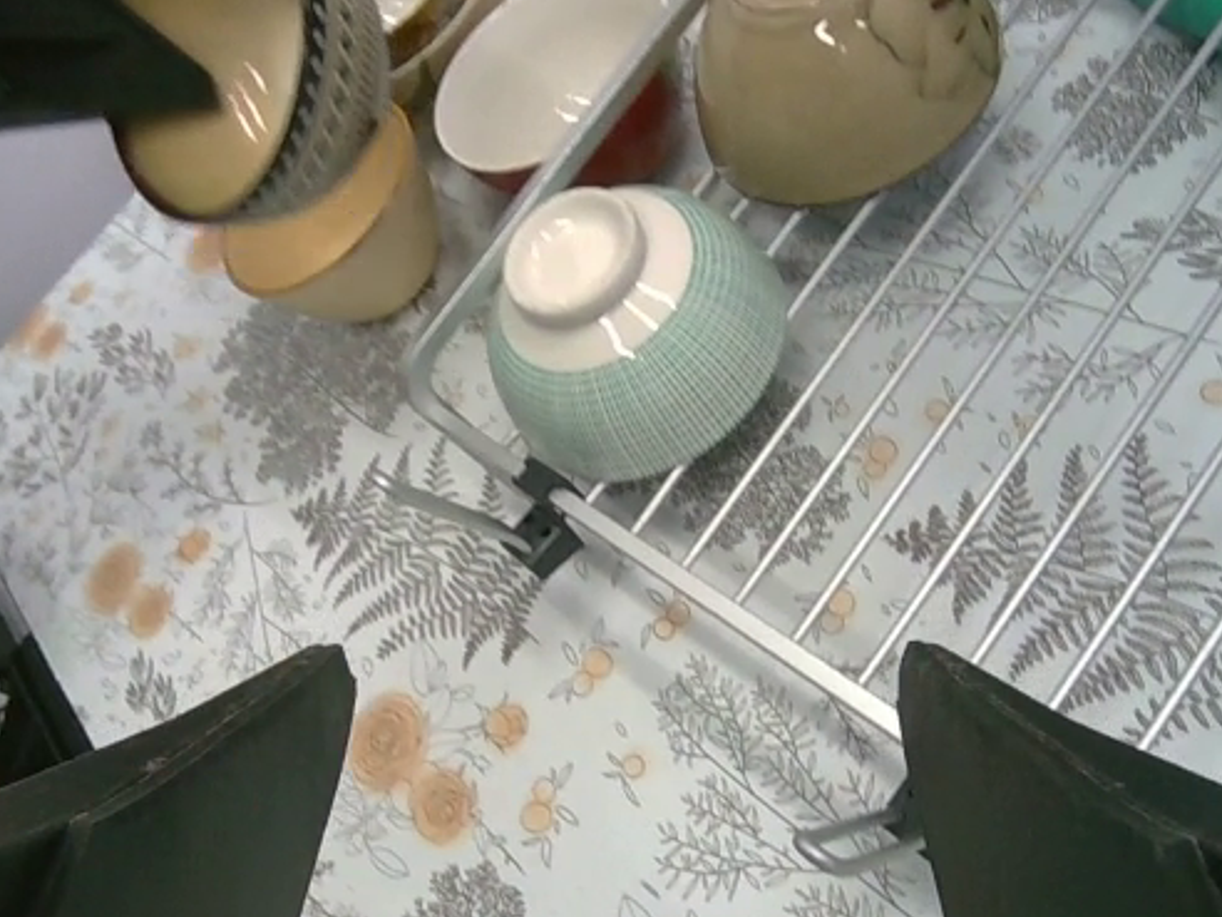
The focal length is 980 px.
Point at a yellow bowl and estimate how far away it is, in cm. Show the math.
Location: (351, 259)
Edges: (270, 300), (429, 184)
Size in pixels = sqrt((429 - 270)^2 + (300 - 184)^2) = 197 px
Actual size: about 9.0 cm
Depth = focal length * actual size / size in pixels = 980 * 9.0 / 197 = 44.8 cm
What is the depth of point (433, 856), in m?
0.369
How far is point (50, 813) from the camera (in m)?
0.082
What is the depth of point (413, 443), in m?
0.456
